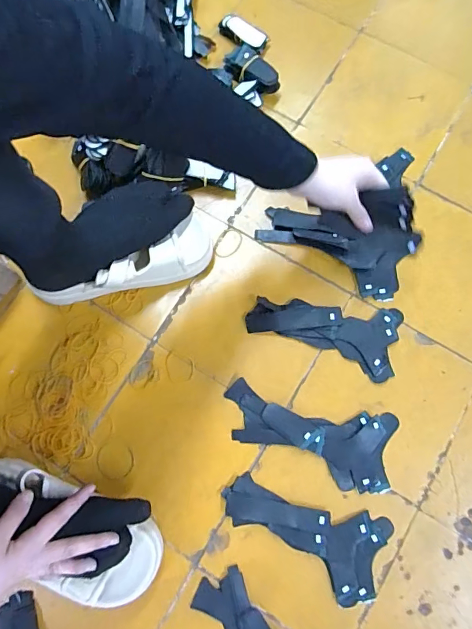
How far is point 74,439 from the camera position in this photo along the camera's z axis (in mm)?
545

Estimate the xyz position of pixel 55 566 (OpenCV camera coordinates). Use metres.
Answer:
(-0.185, 0.258, 0.432)

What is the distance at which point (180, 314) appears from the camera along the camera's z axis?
587mm

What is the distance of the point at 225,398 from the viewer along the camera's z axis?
55.6 centimetres

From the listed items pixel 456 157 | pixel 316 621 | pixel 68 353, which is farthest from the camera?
pixel 456 157

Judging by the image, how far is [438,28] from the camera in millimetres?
669

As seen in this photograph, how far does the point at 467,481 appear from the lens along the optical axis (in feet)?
1.728

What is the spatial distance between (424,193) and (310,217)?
17.0 cm

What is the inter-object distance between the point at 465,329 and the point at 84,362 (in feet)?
1.686

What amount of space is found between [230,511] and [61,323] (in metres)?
0.332

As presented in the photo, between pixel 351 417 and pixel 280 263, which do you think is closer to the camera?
pixel 351 417

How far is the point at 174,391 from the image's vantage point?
1.847 feet

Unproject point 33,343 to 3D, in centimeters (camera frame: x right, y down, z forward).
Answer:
(-27.6, 3.9, 57.7)

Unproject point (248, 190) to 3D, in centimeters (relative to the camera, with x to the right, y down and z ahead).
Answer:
(1.8, -18.0, 61.4)

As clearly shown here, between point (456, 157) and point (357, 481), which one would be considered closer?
point (357, 481)

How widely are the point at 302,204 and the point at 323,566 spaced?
0.467m

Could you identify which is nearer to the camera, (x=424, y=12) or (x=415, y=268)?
(x=415, y=268)

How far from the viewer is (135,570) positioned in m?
0.473

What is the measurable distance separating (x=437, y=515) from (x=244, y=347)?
0.315 metres

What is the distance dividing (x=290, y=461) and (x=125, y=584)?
0.232m

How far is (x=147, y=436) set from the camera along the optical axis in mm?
547

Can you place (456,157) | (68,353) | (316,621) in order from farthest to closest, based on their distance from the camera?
(456,157) → (68,353) → (316,621)

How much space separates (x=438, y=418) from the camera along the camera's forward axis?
54.2 cm
